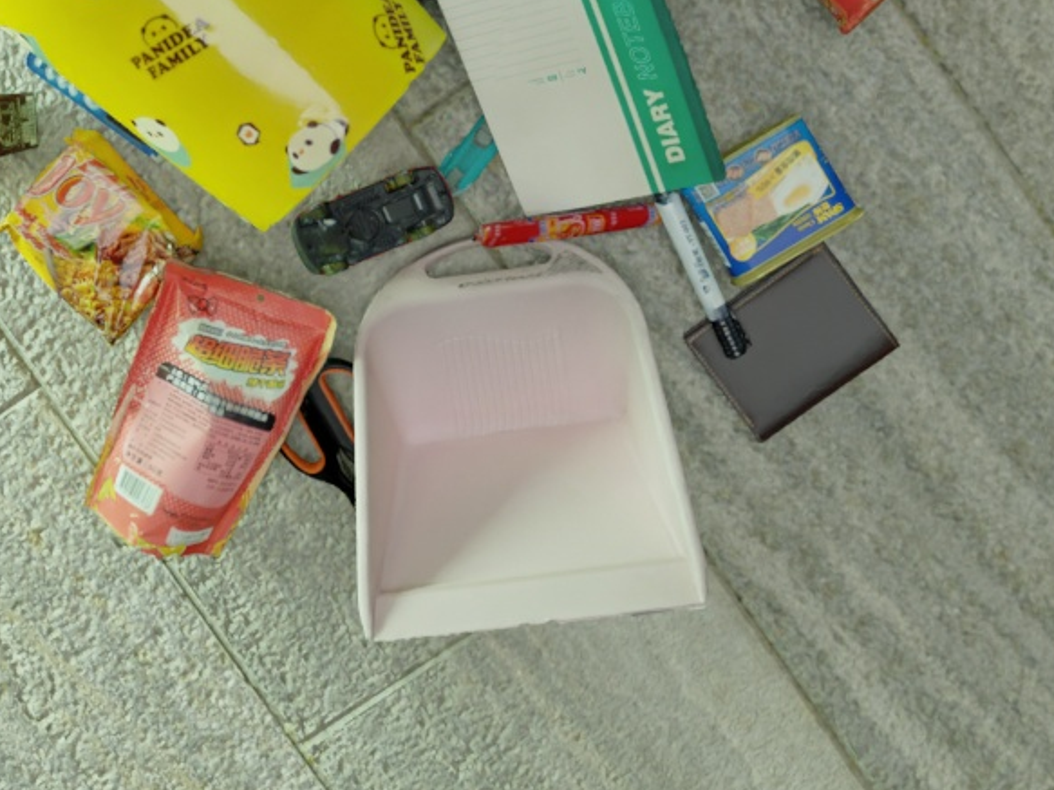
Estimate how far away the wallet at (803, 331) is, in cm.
118.1
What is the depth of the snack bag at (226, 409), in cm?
116.8
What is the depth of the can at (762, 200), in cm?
115.4
